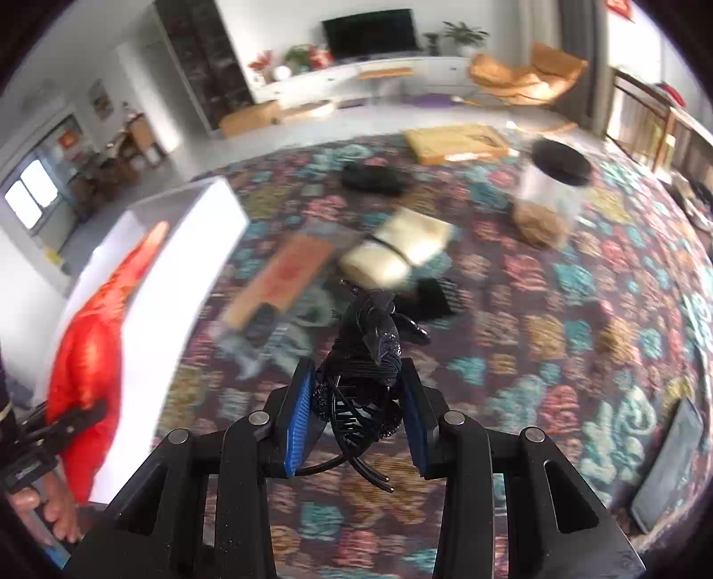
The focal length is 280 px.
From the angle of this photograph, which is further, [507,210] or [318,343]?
[507,210]

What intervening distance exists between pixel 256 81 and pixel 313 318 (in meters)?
3.17

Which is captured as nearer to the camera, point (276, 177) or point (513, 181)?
point (513, 181)

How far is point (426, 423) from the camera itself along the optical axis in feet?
0.24

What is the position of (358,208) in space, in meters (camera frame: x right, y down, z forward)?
(0.009, -0.127, 0.389)

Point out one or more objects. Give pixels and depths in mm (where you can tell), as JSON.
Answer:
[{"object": "flat cardboard box", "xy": [455, 143], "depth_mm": 418}, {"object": "dark tablet", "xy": [669, 463]}, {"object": "black lid", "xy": [561, 161], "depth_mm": 199}, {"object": "flat plastic packet", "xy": [285, 272], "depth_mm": 330}, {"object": "black band", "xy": [401, 254]}, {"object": "tablecloth", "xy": [557, 321], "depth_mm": 228}]

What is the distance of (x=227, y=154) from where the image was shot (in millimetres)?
2159

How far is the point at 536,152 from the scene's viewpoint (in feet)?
0.72

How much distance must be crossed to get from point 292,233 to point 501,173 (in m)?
0.35

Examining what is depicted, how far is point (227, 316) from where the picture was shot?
0.31 meters

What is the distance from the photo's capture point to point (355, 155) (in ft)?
1.59

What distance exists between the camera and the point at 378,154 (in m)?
0.47

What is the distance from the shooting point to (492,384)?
21.6 cm

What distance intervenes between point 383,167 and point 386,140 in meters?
0.19

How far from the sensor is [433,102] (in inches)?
72.44

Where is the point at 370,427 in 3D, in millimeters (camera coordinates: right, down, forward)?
(7, 52, 99)

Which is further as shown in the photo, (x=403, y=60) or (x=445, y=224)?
(x=403, y=60)

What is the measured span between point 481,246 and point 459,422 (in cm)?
28.0
